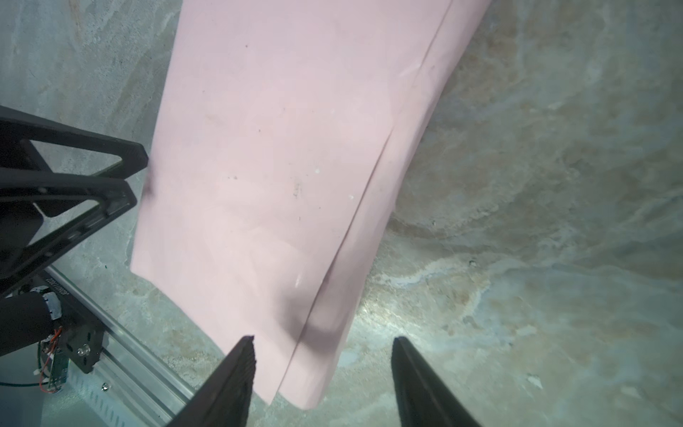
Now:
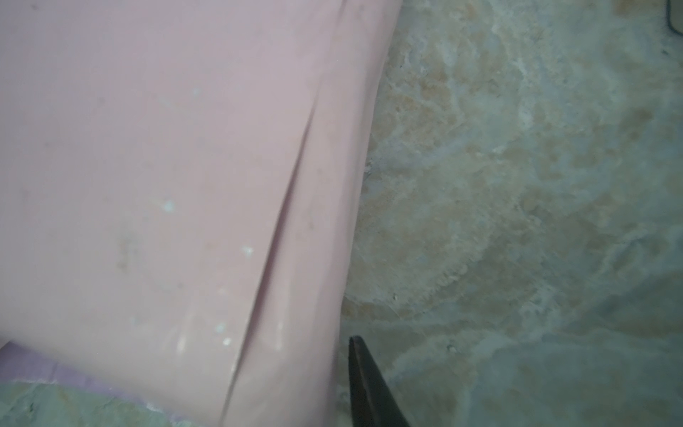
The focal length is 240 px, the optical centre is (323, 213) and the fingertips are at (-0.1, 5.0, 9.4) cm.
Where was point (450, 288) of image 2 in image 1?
[480, 221]
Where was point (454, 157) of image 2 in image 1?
[507, 112]
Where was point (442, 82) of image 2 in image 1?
[510, 38]
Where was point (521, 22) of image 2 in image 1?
out of view
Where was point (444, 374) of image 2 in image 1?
[463, 279]
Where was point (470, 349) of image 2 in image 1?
[487, 265]
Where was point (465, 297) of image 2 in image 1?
[492, 229]
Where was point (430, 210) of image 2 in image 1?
[474, 159]
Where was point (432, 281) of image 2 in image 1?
[465, 214]
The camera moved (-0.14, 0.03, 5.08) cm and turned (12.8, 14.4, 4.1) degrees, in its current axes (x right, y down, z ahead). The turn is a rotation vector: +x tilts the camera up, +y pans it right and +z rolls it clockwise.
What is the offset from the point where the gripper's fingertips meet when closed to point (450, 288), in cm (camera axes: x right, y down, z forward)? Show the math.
In image 1: (480, 221)
Lens distortion: small
Corrected for the turn = (480, 221) rotated by (-12.8, -14.4, -4.1) degrees = (409, 264)
Parallax in x = 409 − 450 = -41 px
Pixels from centre = 409 − 323 = 86 px
Depth = (focal length × move right − pixels from centre × move ahead) / parallax = (240 × (-0.14) − 86 × 5.08) / (-41) = (-33.6 − 436.88) / (-41) = -470.48 / (-41) = 11.5 cm
Right of the camera ≈ 6.1 cm
Down from the camera ≈ 3.4 cm
From the fingertips = (right, down, depth) − fingertips = (6.1, 3.4, 11.5) − (-0.1, 5.0, 9.4) = (6.2, -1.6, 2.1) cm
Is that point where the fingertips would close? no
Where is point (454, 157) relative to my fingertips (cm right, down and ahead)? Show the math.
In image 1: (507, 112)
Lens distortion: small
Corrected for the turn = (507, 112) rotated by (-12.8, -14.4, -4.1) degrees = (413, 171)
Parallax in x = 413 − 454 = -41 px
Pixels from centre = 413 − 323 = 90 px
Depth = (focal length × move right − pixels from centre × move ahead) / parallax = (240 × (-0.14) − 90 × 5.08) / (-41) = (-33.6 − 457.2) / (-41) = -490.8 / (-41) = 12.0 cm
Right of the camera ≈ 6.6 cm
Down from the camera ≈ -2.6 cm
From the fingertips = (right, down, depth) − fingertips = (6.6, -2.6, 12.0) − (-0.1, 5.0, 9.4) = (6.7, -7.6, 2.6) cm
Is that point where the fingertips would close? no
